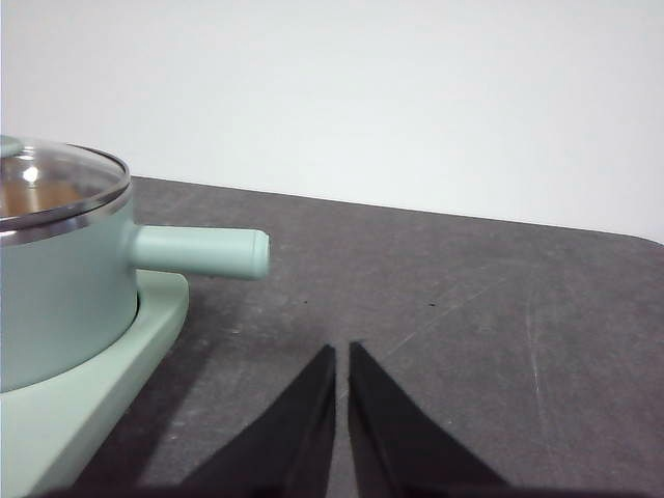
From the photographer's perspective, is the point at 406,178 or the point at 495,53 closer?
the point at 495,53

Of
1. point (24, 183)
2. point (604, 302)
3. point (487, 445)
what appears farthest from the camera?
point (604, 302)

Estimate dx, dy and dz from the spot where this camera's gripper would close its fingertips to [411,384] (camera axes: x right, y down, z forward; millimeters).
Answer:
(53, 76, 236)

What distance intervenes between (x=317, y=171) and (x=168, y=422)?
19.49 inches

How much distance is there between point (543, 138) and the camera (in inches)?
27.06

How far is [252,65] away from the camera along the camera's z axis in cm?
67.9

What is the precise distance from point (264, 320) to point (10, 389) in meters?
0.206

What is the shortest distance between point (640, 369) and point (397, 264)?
25.7cm

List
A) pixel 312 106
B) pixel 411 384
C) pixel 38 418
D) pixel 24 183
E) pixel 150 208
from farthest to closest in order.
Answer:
1. pixel 312 106
2. pixel 150 208
3. pixel 411 384
4. pixel 24 183
5. pixel 38 418

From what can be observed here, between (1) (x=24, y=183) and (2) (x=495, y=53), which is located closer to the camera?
(1) (x=24, y=183)

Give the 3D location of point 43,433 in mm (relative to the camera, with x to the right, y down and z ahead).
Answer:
(-138, 86, 217)

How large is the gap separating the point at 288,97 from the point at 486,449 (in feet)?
1.806

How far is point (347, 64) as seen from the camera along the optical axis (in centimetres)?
66.9

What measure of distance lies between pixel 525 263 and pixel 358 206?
0.855 feet

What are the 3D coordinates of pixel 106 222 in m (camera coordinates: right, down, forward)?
(-0.126, -0.013, 0.253)

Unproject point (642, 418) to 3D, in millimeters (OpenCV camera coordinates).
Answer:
(225, 128, 349)

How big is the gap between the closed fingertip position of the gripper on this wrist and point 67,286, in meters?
0.184

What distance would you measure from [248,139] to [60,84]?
293 mm

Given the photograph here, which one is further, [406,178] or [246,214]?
[406,178]

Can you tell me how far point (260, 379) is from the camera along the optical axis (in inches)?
13.74

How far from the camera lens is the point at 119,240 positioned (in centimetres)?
26.6

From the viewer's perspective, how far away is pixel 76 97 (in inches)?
28.23

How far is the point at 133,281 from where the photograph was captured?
0.971 feet

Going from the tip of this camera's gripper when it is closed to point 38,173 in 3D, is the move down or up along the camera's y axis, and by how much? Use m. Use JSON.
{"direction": "up", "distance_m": 0.075}

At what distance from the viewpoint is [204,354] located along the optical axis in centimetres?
36.8

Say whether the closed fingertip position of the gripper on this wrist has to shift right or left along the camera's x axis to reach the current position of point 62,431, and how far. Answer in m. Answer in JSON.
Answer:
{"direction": "left", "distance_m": 0.131}

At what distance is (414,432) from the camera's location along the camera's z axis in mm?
79
